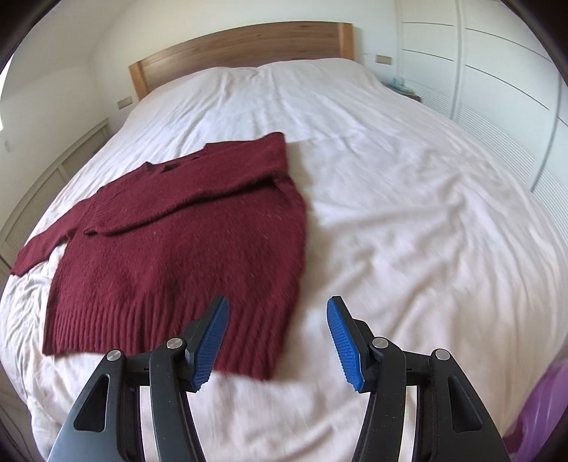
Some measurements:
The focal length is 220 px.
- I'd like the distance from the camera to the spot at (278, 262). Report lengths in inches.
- The spot at (278, 262) lies at roughly 9.5 inches from the camera.
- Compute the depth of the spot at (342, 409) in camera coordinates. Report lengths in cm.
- Looking through the camera, the spot at (342, 409) is about 14.9 centimetres away.
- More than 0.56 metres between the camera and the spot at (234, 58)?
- Yes
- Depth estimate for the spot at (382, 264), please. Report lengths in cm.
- In camera coordinates, the spot at (382, 264) has a depth of 23.8 centimetres.
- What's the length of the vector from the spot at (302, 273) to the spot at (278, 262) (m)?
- The estimated distance from the spot at (278, 262) to the spot at (302, 273) is 0.028 metres.
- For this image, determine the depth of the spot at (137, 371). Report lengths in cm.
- From the viewpoint of this photo, the spot at (137, 371) is 6.0 centimetres away.
